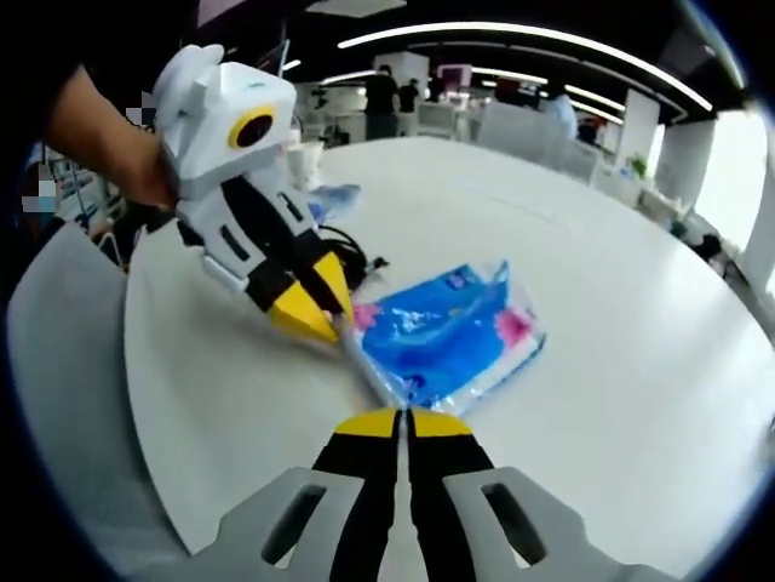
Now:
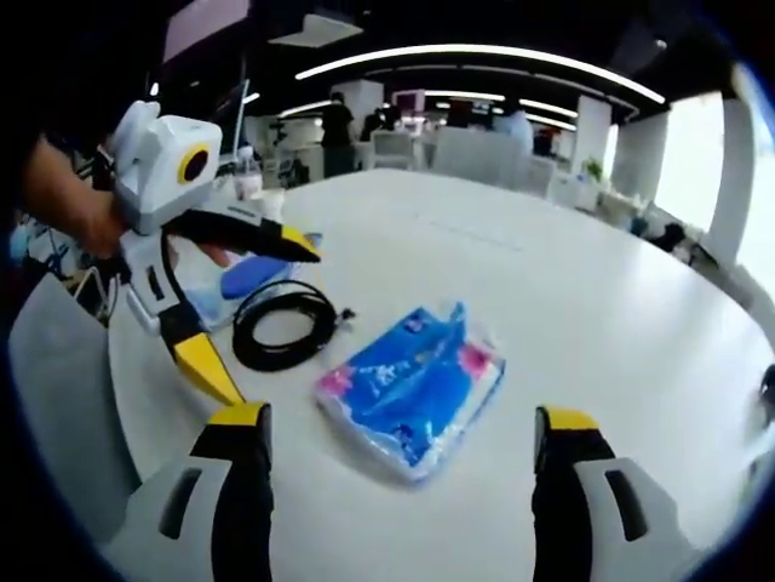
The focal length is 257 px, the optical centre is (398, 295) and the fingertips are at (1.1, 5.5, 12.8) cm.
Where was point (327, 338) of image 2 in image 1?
[357, 284]
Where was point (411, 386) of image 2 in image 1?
[434, 335]
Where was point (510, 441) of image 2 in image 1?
[536, 421]
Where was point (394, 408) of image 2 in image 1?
[412, 354]
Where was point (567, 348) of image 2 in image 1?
[605, 334]
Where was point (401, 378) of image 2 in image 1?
[429, 327]
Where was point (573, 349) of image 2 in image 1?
[611, 336]
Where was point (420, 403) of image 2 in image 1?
[442, 355]
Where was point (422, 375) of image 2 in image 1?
[448, 327]
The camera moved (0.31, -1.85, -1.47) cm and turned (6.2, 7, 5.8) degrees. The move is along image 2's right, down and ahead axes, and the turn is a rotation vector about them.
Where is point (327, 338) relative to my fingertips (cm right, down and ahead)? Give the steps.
In image 1: (357, 284)
Lens distortion: small
Without the rotation = (357, 284) rotated by (-6.2, -7, -5.8) degrees = (324, 318)
Parallax in y = 318 − 338 = -20 px
Pixels from centre = 318 − 295 = 23 px
Depth = (focal length × move down − pixels from centre × move ahead) / parallax = (257 × (-1.85) − 23 × (-1.47)) / (-20) = (-475.45 − (-33.81)) / (-20) = -441.64 / (-20) = 22.1 cm
Right of the camera ≈ -6.3 cm
Down from the camera ≈ 3.9 cm
From the fingertips = (right, down, depth) − fingertips = (-6.3, 3.9, 22.1) − (1.1, 5.5, 12.8) = (-7.4, -1.6, 9.3) cm
If I closed now, would that point be between the fingertips? no
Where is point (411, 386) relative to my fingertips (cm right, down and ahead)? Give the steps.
In image 1: (434, 335)
Lens distortion: too large to triangulate
Estimated depth ≈ 16.0 cm
Right of the camera ≈ 0.8 cm
Down from the camera ≈ 5.9 cm
From the fingertips = (right, down, depth) − fingertips = (0.8, 5.9, 16.0) − (1.1, 5.5, 12.8) = (-0.3, 0.4, 3.2) cm
If I closed now, would that point be between the fingertips? no
